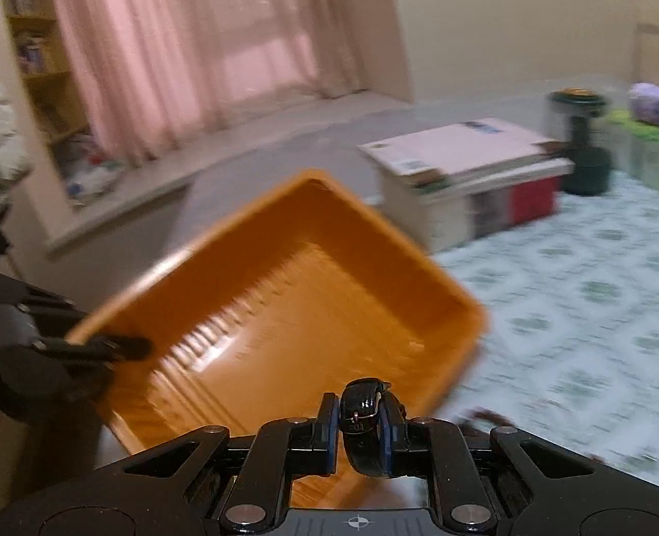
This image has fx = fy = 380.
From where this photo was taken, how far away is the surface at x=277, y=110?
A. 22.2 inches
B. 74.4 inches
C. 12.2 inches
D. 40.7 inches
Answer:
B
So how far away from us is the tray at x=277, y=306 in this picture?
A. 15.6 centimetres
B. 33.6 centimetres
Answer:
B
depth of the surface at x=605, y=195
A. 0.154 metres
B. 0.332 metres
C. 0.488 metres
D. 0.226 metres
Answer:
C
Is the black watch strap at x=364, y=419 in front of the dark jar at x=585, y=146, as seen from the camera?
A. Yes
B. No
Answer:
A
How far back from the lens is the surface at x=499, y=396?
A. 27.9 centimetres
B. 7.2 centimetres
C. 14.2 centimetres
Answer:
A
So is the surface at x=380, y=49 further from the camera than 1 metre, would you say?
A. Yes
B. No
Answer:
A
